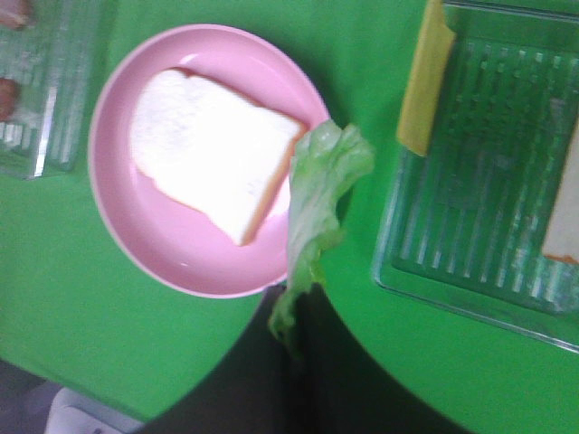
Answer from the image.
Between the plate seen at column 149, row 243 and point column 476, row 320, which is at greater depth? plate seen at column 149, row 243
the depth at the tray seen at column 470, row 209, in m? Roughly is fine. 0.32
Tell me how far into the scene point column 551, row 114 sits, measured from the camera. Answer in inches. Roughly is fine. 12
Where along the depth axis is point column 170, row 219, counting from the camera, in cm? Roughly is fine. 38
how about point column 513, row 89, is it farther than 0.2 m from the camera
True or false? True
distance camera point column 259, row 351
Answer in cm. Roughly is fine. 8
